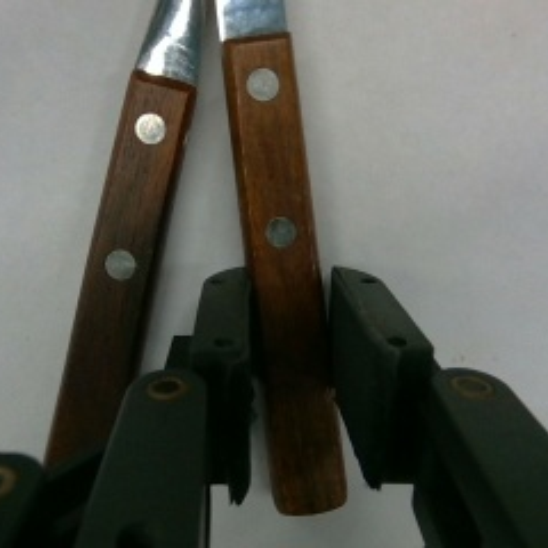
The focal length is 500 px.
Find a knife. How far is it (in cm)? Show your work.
Location: (158, 97)
Edges: (94, 227), (161, 241)
Apparent span = √((161 - 94)² + (241 - 227)²) = 68 px
Actual span ≈ 1.3 cm
Depth = focal length × actual span / apparent span = 500 × 1.3 / 68 = 9.6 cm
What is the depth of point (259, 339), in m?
0.089
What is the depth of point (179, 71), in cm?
9.5
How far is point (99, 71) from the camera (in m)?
0.101
